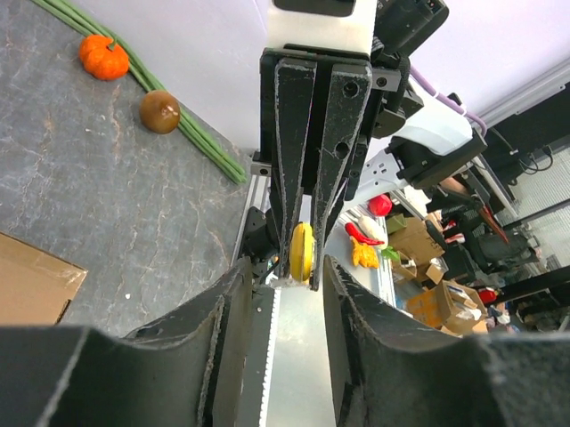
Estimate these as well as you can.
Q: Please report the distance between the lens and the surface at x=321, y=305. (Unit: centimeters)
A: around 8.8 centimeters
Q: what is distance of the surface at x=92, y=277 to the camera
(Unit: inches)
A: around 18.6 inches
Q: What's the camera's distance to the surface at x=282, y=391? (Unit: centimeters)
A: around 61.2 centimeters
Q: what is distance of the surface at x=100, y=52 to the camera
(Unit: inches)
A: around 24.0 inches
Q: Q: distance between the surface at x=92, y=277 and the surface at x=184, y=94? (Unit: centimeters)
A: around 50.0 centimeters
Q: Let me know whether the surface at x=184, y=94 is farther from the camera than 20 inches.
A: yes
